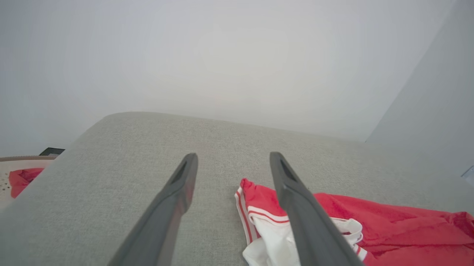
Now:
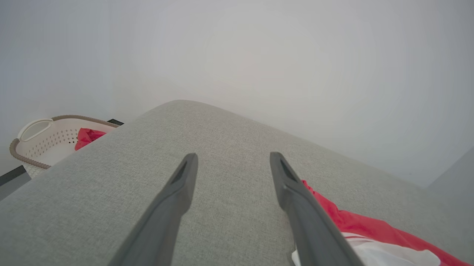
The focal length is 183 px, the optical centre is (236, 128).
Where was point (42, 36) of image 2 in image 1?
out of view
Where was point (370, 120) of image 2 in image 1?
[308, 92]
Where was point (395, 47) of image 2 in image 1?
[314, 21]
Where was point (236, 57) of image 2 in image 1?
[166, 55]
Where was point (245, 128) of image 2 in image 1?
[189, 132]
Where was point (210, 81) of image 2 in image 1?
[146, 85]
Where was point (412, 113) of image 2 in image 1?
[341, 77]
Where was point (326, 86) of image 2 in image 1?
[262, 68]
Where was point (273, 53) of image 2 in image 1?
[203, 44]
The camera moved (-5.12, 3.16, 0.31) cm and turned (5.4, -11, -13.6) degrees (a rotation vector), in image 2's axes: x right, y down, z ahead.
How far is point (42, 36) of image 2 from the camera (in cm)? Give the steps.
In image 1: out of view, so can't triangulate
Estimated depth ≈ 45.2 cm
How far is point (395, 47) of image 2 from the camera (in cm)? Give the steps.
In image 1: (314, 21)
Lens distortion: too large to triangulate
Estimated depth ≈ 48.1 cm
